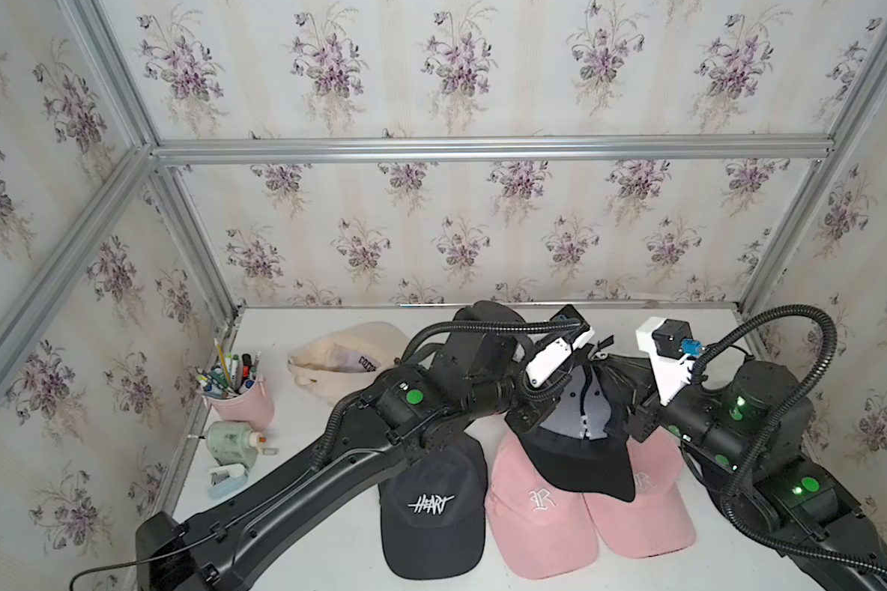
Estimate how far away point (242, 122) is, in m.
0.949
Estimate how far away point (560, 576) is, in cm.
82.5
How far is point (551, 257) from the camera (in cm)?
120.1
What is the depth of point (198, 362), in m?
1.135
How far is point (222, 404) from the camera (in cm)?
95.5
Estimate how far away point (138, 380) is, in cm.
96.4
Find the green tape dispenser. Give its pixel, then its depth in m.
(231, 443), 0.925 m
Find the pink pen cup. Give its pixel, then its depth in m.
(232, 386), 0.991 m
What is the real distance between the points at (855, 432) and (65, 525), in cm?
127.5
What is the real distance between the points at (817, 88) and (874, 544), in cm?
79.3
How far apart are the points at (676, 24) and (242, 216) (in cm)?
84.9
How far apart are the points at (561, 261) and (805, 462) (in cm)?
76.2
